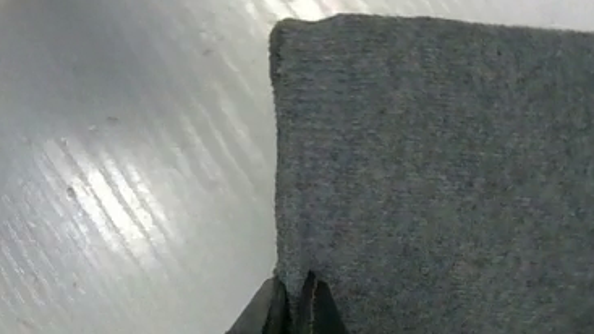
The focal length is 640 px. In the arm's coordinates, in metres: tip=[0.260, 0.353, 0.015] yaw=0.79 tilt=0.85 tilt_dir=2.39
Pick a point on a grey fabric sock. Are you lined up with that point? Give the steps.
Grey fabric sock: at (559, 213)
Going straight down, the gripper lands at: (297, 293)
Error right in the image ≈ 0.062 m
Error up in the image ≈ 0.020 m
Image right, in the arm's axes = (cos(yaw), sin(yaw)) = (cos(0.79), sin(0.79)) = (0.704, 0.710)
Image up, in the arm's axes = (-sin(yaw), cos(yaw)) = (-0.710, 0.704)
Move = error right × image right + error up × image up = 0.062 × (0.704, 0.710) + 0.020 × (-0.710, 0.704) = (0.029, 0.058) m
New position = tip + move = (0.260, 0.353) + (0.029, 0.058) = (0.289, 0.411) m
Length of the move = √(0.029² + 0.058²) = 0.065 m
Lined up (within 0.02 m)? 0.065 ≥ 0.02, so no
